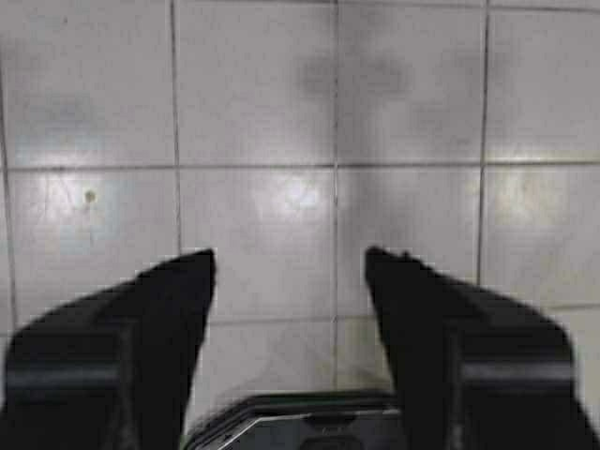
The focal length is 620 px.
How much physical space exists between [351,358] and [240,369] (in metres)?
0.208

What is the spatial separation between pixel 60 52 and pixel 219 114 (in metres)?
0.278

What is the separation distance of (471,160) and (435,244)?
0.539ft

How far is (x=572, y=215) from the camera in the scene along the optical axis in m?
1.137

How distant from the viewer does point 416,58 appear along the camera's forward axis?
109.5 centimetres

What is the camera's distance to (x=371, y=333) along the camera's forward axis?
1.164 m

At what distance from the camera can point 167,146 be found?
107.3 cm

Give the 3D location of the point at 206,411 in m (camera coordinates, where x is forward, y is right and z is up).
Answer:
(1.158, -0.170, -0.317)

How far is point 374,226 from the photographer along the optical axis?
1129 mm

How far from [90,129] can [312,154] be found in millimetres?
381

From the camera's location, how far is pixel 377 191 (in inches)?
44.09

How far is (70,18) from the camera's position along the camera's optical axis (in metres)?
1.025

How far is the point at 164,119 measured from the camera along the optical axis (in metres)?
1.066

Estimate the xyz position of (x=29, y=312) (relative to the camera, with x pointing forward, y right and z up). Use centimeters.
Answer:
(108.9, -47.0, -12.6)

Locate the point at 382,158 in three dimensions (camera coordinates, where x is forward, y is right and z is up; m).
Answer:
(1.112, 0.151, 0.147)

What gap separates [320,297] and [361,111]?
0.344 metres

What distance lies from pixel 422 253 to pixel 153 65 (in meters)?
0.577

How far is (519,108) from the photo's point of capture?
110.6 cm
